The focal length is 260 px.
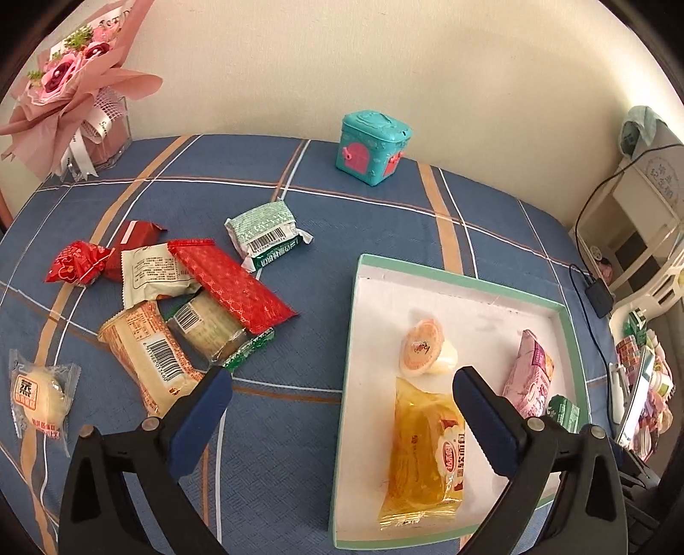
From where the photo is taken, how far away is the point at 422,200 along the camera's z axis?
1.099ft

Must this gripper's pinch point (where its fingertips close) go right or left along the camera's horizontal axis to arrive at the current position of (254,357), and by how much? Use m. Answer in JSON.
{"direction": "left", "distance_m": 0.066}

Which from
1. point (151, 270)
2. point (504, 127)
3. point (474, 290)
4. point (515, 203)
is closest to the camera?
point (151, 270)

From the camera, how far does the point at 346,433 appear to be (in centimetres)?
17.3

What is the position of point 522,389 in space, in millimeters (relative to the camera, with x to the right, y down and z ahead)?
(158, 84, 176)

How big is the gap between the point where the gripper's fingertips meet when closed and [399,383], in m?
0.062

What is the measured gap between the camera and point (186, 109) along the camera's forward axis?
0.341 metres

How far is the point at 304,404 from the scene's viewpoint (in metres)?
0.180

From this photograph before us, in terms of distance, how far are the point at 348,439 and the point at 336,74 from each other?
1.602 feet

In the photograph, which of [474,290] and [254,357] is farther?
[474,290]

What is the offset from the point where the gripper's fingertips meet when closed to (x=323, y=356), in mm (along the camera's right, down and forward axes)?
(-13, 15, 73)

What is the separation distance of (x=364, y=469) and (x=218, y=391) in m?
0.131

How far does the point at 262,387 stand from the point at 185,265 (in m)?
0.113

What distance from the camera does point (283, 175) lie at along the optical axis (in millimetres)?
311

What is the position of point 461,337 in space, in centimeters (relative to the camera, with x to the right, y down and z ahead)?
(11.7, 4.3, 23.3)

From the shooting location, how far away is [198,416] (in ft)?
0.234

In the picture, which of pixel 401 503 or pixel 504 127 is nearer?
pixel 401 503

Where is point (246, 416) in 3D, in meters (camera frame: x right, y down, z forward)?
(-0.068, 0.089, 0.167)

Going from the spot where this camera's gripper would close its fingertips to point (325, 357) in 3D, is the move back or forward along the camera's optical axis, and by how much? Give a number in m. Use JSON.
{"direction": "forward", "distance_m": 0.072}

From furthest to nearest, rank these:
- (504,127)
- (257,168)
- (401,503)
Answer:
1. (504,127)
2. (257,168)
3. (401,503)

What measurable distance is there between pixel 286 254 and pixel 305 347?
0.314 feet

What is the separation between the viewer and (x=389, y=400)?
19.1cm

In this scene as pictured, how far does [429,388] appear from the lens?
201 millimetres

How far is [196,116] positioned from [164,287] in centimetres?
39.8

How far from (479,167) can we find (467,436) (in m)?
0.477

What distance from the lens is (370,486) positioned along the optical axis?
0.153 metres

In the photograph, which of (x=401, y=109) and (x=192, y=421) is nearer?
(x=192, y=421)
